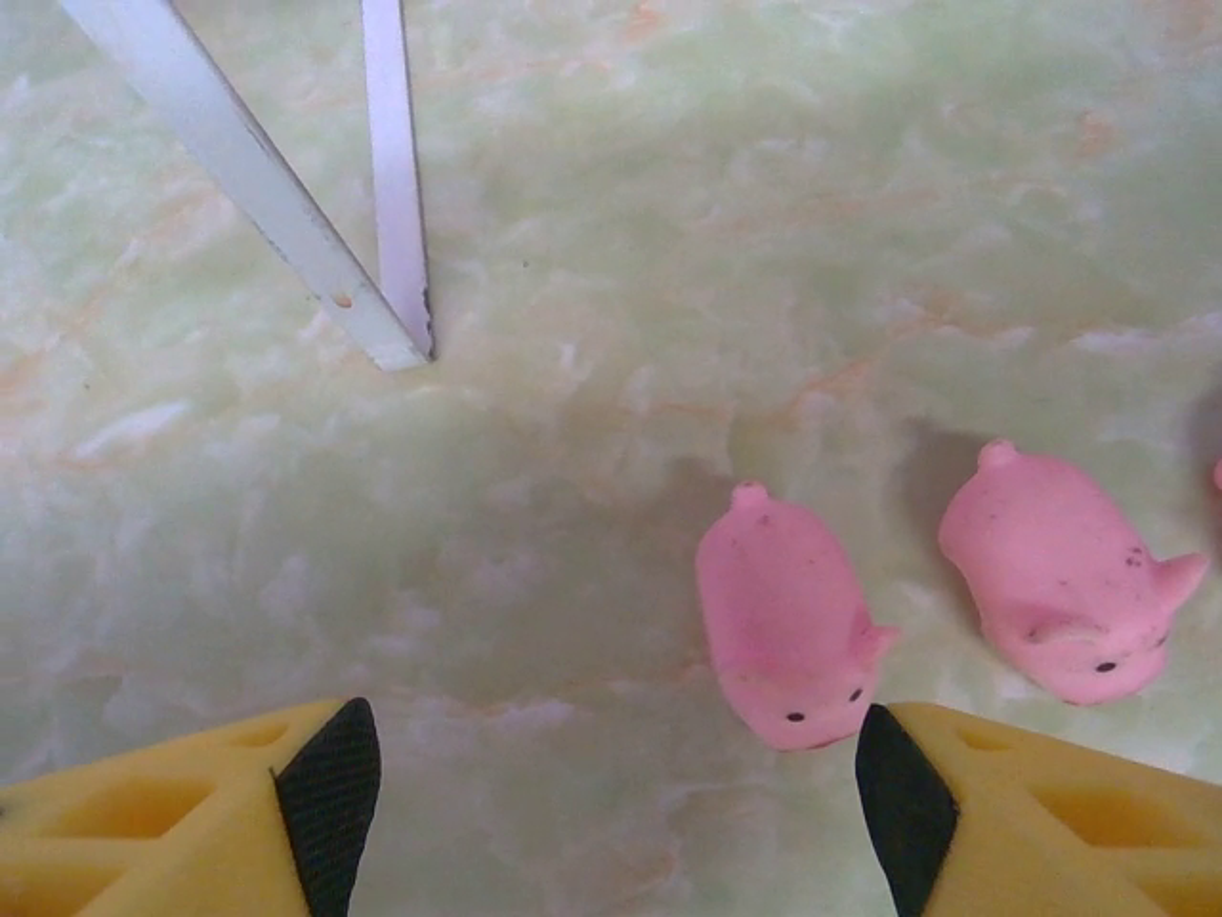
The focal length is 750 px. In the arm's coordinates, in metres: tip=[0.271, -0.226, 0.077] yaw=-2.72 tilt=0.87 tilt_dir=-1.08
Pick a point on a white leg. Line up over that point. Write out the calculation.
White leg: pixel (146, 37)
Spot straight below the gripper: (642, 711)
Offset right in the image ≈ -0.059 m
Offset up in the image ≈ 0.076 m
Image right, in the arm's axes = (cos(yaw), sin(yaw)) = (cos(-2.72), sin(-2.72)) = (-0.912, -0.409)
Image up, in the arm's axes = (-sin(yaw), cos(yaw)) = (0.409, -0.912)
Move = offset right × image right + offset up × image up = -0.059 × (-0.912, -0.409) + 0.076 × (0.409, -0.912) = (0.085, -0.045) m
Target = tip + move = (0.271, -0.226) + (0.085, -0.045) = (0.356, -0.271) m
Length of the move = √(0.085² + (-0.045)²) = 0.096 m
Already lined up (within 0.02 m)? 0.096 ≥ 0.02, so no
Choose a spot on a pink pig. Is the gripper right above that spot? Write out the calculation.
Pink pig: pixel (795, 640)
Spot straight below the gripper: (642, 711)
Offset right in the image ≈ 0.027 m
Offset up in the image ≈ 0.011 m
Image right, in the arm's axes = (cos(yaw), sin(yaw)) = (cos(-2.72), sin(-2.72)) = (-0.912, -0.409)
Image up, in the arm's axes = (-sin(yaw), cos(yaw)) = (0.409, -0.912)
Move = offset right × image right + offset up × image up = 0.027 × (-0.912, -0.409) + 0.011 × (0.409, -0.912) = (-0.020, -0.021) m
Target = tip + move = (0.271, -0.226) + (-0.020, -0.021) = (0.251, -0.247) m
Length of the move = √((-0.020)² + (-0.021)²) = 0.029 m
Lined up (within 0.02 m)? 0.029 ≥ 0.02, so no
